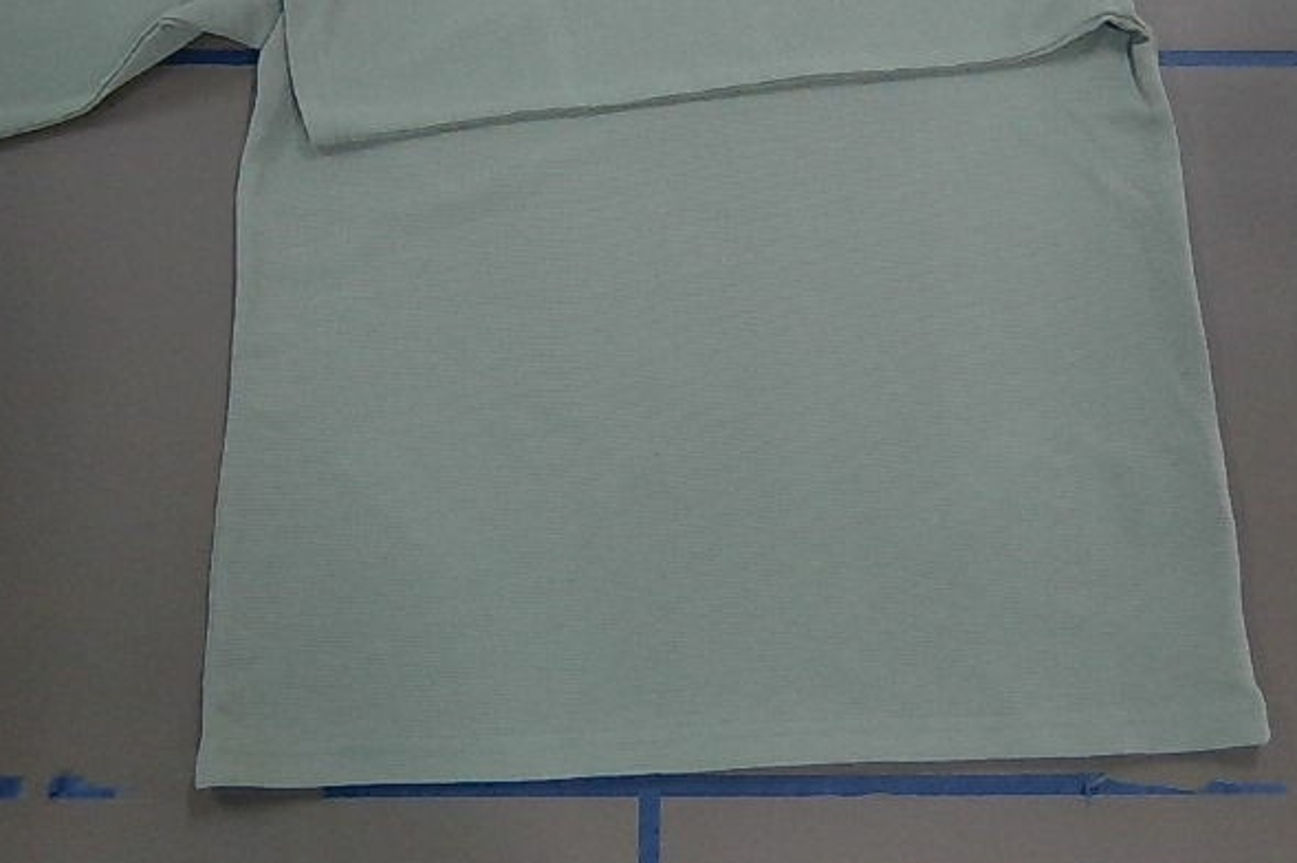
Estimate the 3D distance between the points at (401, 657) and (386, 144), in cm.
28.4
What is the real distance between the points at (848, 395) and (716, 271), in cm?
10.0
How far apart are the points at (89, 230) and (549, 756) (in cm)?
38.5
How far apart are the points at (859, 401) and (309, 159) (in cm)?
33.8
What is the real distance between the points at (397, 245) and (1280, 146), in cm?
50.7
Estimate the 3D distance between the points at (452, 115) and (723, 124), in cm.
15.5
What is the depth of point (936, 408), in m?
0.824
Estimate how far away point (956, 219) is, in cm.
86.2
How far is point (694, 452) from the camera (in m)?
0.816
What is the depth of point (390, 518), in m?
0.801
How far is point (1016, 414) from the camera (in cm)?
82.1
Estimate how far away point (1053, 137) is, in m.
0.883
